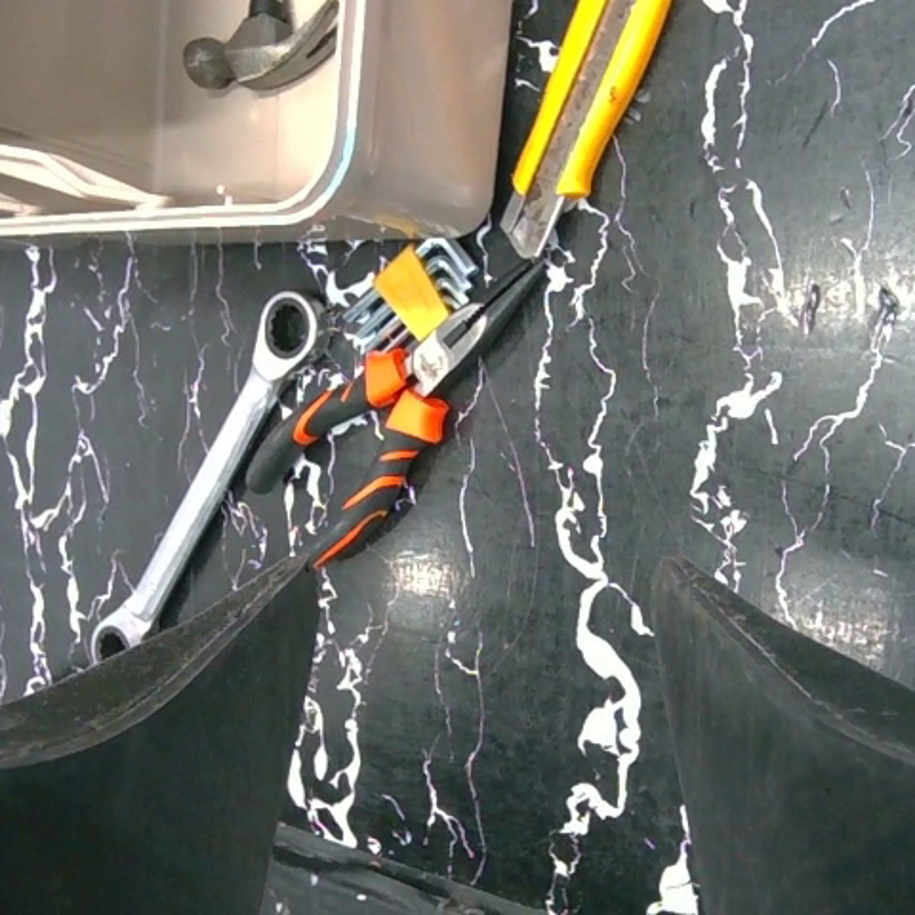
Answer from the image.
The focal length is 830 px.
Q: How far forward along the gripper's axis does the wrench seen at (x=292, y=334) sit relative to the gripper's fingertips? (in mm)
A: The wrench seen at (x=292, y=334): 197 mm.
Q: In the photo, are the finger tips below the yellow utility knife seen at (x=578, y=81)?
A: Yes.
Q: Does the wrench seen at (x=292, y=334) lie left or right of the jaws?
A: Left for the wrench seen at (x=292, y=334).
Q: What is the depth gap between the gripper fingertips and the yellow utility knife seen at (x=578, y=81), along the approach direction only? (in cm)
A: Around 19.8 cm forward.
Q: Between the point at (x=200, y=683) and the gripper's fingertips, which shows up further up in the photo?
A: In the photo, the gripper's fingertips appear further up.
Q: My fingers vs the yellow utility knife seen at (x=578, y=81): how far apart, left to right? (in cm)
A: Roughly 4.0 cm to the right.
